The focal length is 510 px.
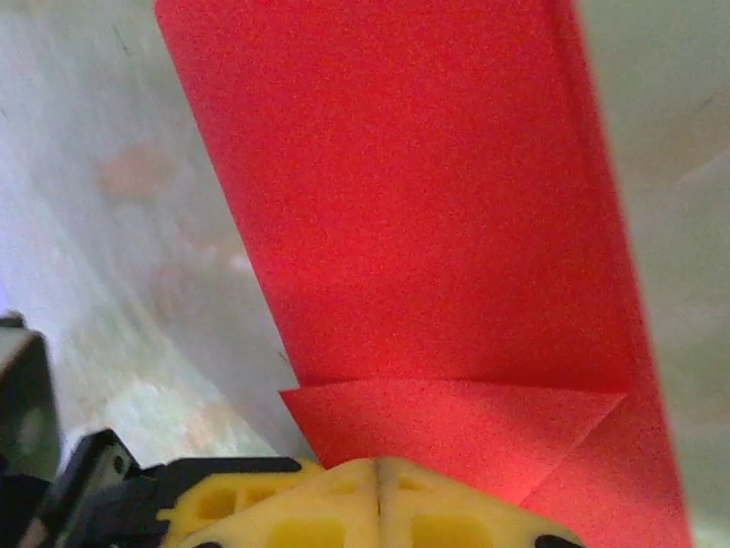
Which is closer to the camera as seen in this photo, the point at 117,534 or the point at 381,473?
the point at 381,473

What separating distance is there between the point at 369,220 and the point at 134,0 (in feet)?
0.351

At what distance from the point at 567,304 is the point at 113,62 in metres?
0.171

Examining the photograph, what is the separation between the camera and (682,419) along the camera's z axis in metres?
0.078

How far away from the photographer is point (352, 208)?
0.378 ft

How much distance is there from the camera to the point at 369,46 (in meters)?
0.097

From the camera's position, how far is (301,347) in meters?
0.150

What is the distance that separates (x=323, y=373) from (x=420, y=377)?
3.8 cm

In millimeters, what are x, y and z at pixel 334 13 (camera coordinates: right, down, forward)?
(-6, -51, 100)

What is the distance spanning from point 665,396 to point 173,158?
152 millimetres

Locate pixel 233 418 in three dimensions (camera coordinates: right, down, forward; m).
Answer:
(-0.053, 0.058, 0.205)

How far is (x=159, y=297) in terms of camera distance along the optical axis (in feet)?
0.721

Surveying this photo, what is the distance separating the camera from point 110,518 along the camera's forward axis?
132 millimetres

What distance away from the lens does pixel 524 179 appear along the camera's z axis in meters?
0.084

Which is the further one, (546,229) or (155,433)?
(155,433)

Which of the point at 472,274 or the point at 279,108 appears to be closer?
the point at 472,274

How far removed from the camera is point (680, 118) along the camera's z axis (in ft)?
0.215

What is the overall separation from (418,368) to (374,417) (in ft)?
0.079

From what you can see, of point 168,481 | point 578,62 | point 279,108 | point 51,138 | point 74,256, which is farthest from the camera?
point 74,256

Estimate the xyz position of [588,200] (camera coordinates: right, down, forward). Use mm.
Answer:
(34, -11, 77)

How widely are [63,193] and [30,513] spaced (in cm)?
19.4

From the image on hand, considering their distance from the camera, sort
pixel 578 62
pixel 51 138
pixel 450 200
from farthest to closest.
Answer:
pixel 51 138
pixel 450 200
pixel 578 62

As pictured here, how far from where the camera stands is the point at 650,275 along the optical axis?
0.244 feet
